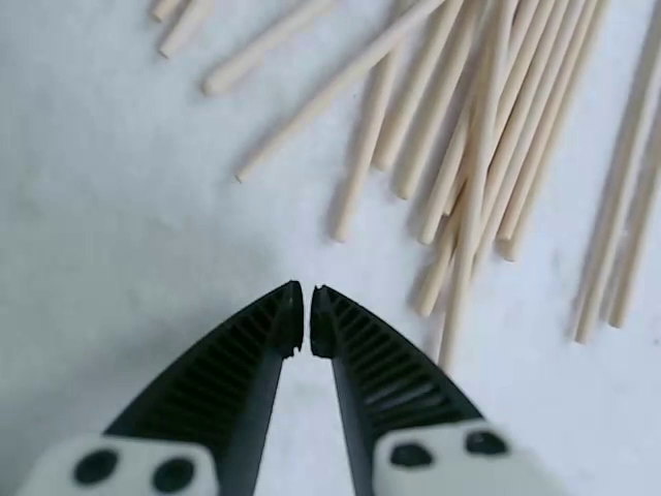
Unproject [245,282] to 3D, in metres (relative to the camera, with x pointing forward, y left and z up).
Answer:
(0.149, 0.025, -0.013)

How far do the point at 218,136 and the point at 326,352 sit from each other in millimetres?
75

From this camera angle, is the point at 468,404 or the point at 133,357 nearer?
the point at 468,404

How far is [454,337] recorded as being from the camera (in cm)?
16.8

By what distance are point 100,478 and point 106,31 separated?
122 millimetres

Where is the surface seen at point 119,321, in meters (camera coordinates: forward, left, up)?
(0.138, 0.060, -0.023)

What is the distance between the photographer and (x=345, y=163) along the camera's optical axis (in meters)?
0.160

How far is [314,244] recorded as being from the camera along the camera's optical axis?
0.157 metres

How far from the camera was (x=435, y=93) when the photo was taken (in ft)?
0.557

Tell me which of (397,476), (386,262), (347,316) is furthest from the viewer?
(386,262)

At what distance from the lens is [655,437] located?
203mm

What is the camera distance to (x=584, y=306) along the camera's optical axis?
19.4 centimetres

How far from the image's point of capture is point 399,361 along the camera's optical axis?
101mm

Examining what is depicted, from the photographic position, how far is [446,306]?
0.172m

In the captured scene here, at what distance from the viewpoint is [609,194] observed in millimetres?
198

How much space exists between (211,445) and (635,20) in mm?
236

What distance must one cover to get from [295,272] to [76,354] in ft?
0.223

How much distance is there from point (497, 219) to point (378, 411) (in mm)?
110

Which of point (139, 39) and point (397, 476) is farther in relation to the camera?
point (139, 39)

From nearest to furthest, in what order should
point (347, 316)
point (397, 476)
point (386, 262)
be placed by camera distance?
point (397, 476), point (347, 316), point (386, 262)

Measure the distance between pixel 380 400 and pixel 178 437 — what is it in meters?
0.037

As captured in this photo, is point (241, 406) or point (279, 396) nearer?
point (241, 406)

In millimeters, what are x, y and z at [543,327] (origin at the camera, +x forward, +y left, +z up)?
(188, -87, -34)
